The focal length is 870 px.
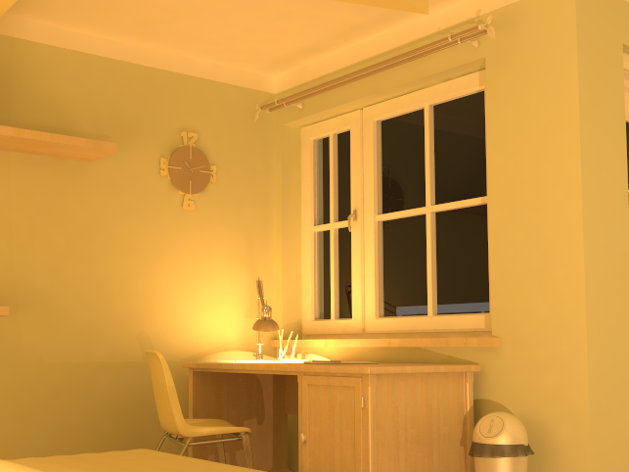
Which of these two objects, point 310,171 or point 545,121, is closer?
point 545,121

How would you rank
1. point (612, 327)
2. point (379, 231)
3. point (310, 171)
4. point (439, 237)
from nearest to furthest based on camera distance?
point (612, 327) → point (439, 237) → point (379, 231) → point (310, 171)

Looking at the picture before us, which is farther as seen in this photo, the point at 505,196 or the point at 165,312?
the point at 165,312

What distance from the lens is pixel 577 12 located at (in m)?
3.69

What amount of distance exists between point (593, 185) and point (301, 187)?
77.4 inches

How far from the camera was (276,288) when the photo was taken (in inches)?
199

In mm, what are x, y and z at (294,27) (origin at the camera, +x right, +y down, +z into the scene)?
(-102, -1046, 4428)

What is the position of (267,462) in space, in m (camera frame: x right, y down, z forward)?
(-0.26, 1.24, 4.68)

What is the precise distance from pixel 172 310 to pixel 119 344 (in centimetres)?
36

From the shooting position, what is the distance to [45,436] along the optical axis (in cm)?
405

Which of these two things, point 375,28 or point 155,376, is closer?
point 155,376

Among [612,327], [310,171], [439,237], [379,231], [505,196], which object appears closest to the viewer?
[612,327]

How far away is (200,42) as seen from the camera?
460cm

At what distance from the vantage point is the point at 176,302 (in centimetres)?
461

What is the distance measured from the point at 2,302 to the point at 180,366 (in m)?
1.04

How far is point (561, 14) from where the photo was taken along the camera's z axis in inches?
147

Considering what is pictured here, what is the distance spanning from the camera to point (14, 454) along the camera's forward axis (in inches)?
155

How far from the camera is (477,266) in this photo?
13.6 ft

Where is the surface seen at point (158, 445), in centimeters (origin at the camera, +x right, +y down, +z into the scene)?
(-75, 101, 412)

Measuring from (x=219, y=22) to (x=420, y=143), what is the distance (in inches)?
46.4

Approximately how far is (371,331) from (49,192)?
180cm

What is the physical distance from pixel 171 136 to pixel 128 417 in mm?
1518

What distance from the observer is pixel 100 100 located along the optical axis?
444 cm
